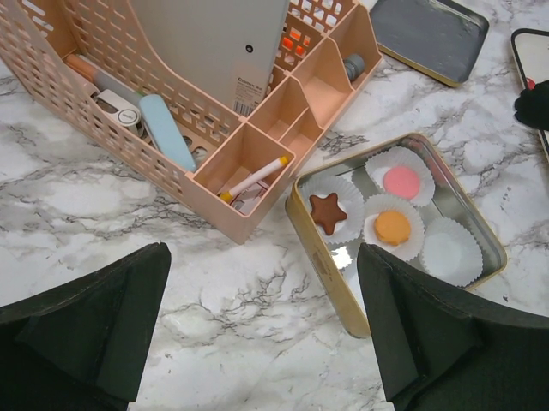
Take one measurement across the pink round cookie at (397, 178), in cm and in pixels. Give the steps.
True span ≈ 4.4 cm
Opposite edges: (385, 174), (419, 188)
Apparent span = √((419 − 385)² + (188 − 174)²) = 37 px
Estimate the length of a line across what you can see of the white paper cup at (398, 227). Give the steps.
True span ≈ 7.1 cm
Opposite edges: (366, 211), (423, 239)
Apparent span = √((423 − 366)² + (239 − 211)²) = 64 px
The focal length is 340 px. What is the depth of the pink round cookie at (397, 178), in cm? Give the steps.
Distance from the camera = focal length × true span / apparent span = 340 × 4.4 / 37 = 40.4 cm
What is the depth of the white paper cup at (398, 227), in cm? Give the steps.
Distance from the camera = focal length × true span / apparent span = 340 × 7.1 / 64 = 37.7 cm
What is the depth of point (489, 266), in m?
0.369
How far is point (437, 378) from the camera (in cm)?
7.6
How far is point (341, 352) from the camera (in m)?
0.348
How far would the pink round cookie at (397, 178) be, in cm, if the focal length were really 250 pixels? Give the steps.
Distance from the camera = focal length × true span / apparent span = 250 × 4.4 / 37 = 29.7 cm
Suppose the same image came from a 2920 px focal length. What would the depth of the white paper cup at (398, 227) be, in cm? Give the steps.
Distance from the camera = focal length × true span / apparent span = 2920 × 7.1 / 64 = 323.9 cm
